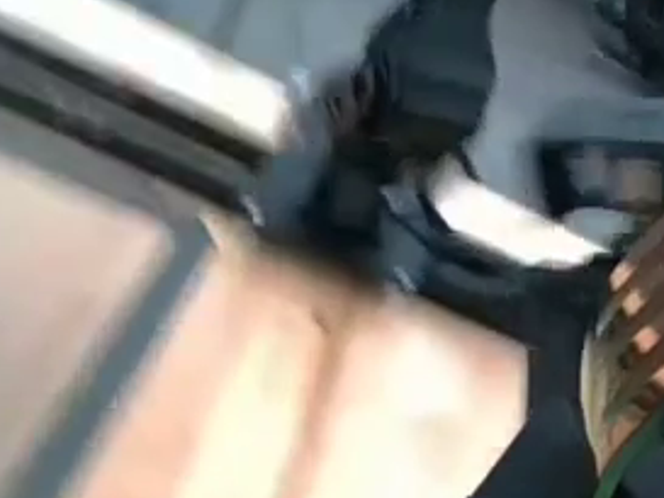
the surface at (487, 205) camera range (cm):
68
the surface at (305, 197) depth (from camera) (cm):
55
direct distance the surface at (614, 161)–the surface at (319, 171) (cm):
38
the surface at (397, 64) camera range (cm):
46
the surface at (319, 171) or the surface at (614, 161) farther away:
surface at (319, 171)
